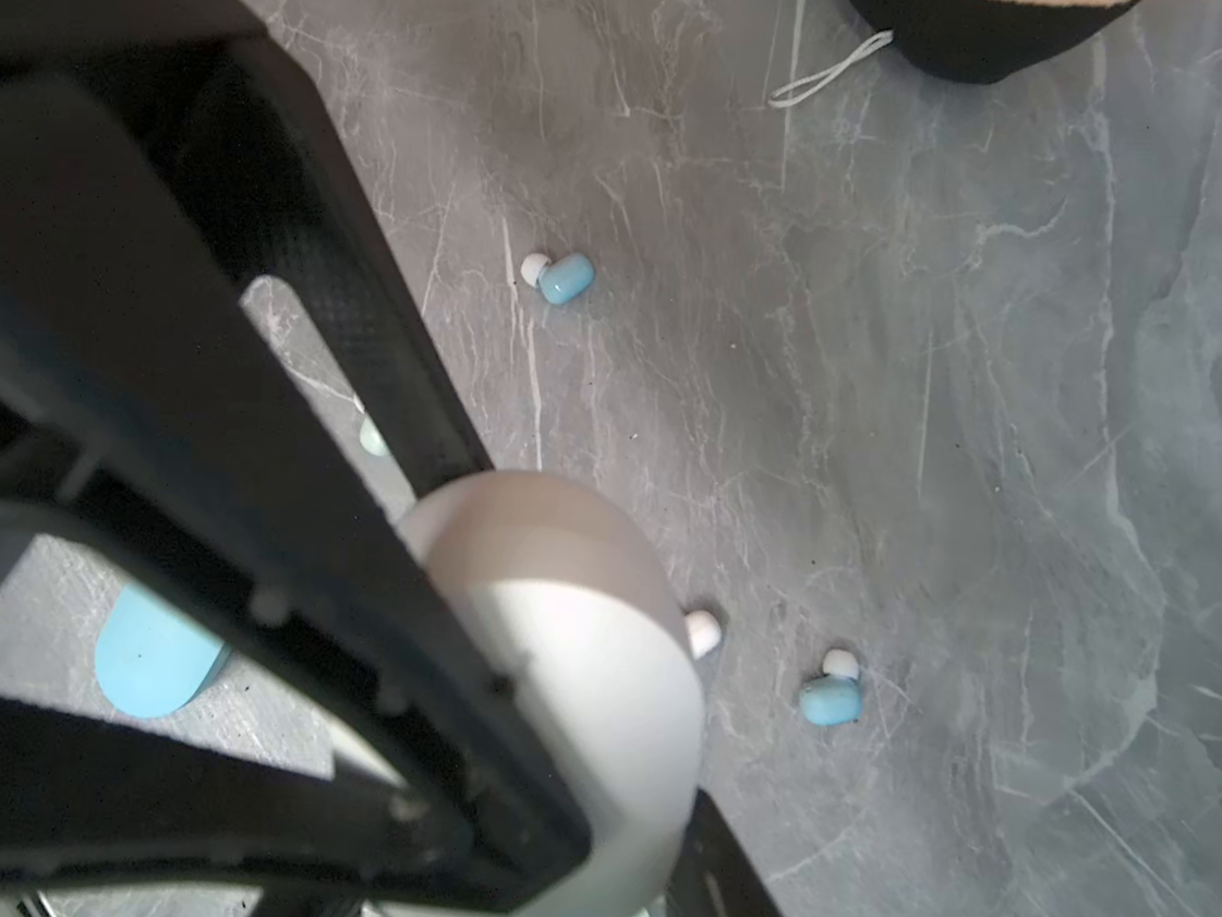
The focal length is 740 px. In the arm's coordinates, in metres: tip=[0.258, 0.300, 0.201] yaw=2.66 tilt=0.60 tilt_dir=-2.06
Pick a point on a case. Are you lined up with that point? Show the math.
Case: pixel (570, 682)
Where the gripper would land if it went straight down: (508, 825)
Gap right in the picture ≈ 0.007 m
Gap up in the picture ≈ 0.022 m
Picture right, in the arm's axes = (cos(yaw), sin(yaw)) = (cos(2.66), sin(2.66)) = (-0.886, 0.463)
Picture up, in the arm's axes = (-sin(yaw), cos(yaw)) = (-0.463, -0.886)
Move = gap right × picture right + gap up × picture up = 0.007 × (-0.886, 0.463) + 0.022 × (-0.463, -0.886) = (-0.016, -0.016) m
New position = tip + move = (0.258, 0.300) + (-0.016, -0.016) = (0.242, 0.284) m
Length of the move = √((-0.016)² + (-0.016)²) = 0.023 m
Lined up (within 0.02 m)? 0.023 ≥ 0.02, so no
